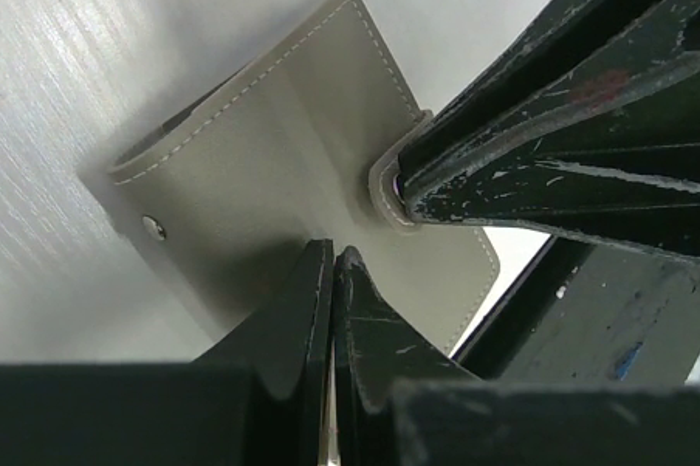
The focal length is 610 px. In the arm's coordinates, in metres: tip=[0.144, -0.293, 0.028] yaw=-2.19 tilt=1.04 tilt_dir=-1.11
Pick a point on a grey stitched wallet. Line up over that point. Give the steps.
Grey stitched wallet: at (273, 152)
Where the gripper would land: (292, 254)
Error right in the image ≈ -0.016 m
Error up in the image ≈ 0.026 m
Image right, in the arm's axes = (cos(yaw), sin(yaw)) = (cos(-2.19), sin(-2.19)) = (-0.580, -0.814)
Image up, in the arm's axes = (-sin(yaw), cos(yaw)) = (0.814, -0.580)
Move = error right × image right + error up × image up = -0.016 × (-0.580, -0.814) + 0.026 × (0.814, -0.580) = (0.030, -0.002) m
Target = tip + move = (0.144, -0.293) + (0.030, -0.002) = (0.174, -0.295) m
Distance to move = √(0.030² + (-0.002)²) = 0.030 m
Lined up to begin with (within 0.02 m)? 0.030 ≥ 0.02, so no
